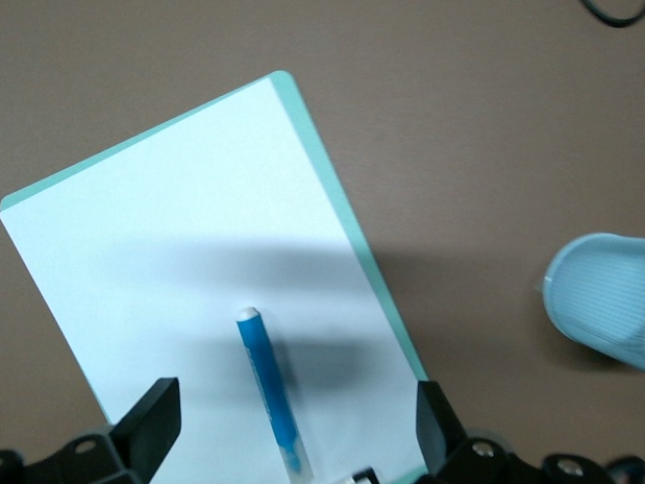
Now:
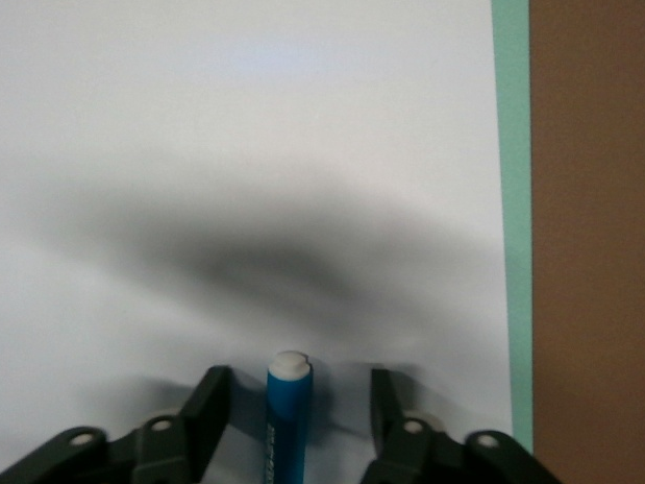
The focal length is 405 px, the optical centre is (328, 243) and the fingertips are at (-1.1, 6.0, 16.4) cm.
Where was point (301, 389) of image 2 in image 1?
[255, 323]
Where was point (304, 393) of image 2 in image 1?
[258, 325]
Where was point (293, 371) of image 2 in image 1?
[247, 316]
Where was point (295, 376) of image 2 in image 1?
[249, 317]
